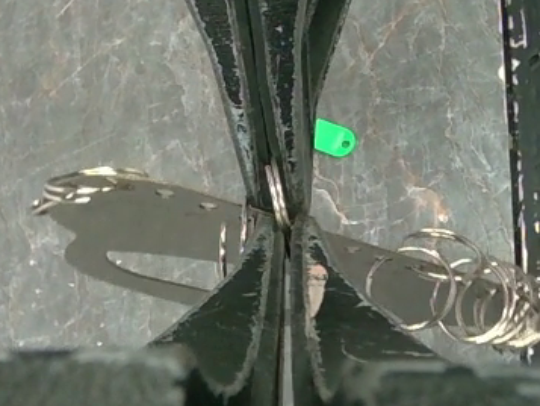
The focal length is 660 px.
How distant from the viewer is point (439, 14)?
1.537 feet

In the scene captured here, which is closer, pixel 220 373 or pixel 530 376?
pixel 530 376

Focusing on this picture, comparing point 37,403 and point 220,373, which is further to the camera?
point 220,373

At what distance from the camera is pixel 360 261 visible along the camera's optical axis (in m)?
0.168

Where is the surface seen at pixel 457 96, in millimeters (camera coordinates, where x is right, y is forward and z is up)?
(130, 442, 74)

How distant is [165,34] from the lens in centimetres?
56.6

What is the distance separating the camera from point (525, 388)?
0.033 m

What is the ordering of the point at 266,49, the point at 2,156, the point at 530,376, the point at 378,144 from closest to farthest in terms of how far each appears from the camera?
the point at 530,376
the point at 266,49
the point at 378,144
the point at 2,156

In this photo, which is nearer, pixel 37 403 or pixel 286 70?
pixel 37 403

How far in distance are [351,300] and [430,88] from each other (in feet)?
1.241

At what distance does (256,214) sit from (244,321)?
0.058 metres

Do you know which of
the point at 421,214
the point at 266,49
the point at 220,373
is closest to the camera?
the point at 220,373

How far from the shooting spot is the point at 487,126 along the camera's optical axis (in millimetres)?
427

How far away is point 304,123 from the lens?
140 millimetres

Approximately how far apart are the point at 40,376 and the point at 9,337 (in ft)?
1.742

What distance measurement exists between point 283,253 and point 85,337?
1.319 ft

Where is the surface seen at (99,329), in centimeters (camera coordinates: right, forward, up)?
(-12.5, 49.3, -9.2)

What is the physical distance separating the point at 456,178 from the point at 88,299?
285 mm

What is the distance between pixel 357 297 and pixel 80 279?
1.461 ft

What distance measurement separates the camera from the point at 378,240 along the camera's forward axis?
1.414 feet

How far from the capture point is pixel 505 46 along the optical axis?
0.444 meters

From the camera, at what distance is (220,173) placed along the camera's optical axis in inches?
19.56

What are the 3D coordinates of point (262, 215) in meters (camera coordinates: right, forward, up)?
(-0.001, 0.145, -0.003)
